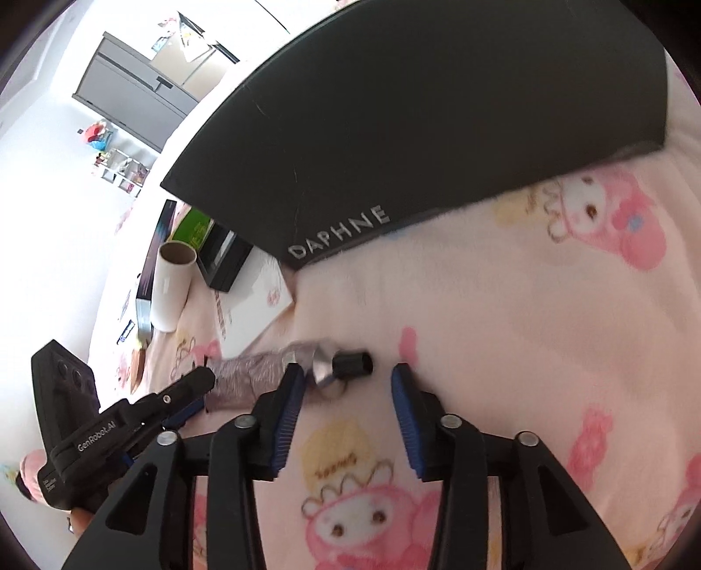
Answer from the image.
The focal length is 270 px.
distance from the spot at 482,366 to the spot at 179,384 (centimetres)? 17.4 cm
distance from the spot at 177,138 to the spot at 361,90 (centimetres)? 126.7 cm
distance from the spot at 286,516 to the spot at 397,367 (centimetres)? 10.5 cm
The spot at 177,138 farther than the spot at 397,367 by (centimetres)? 75.9 cm
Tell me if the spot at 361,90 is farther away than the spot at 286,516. no
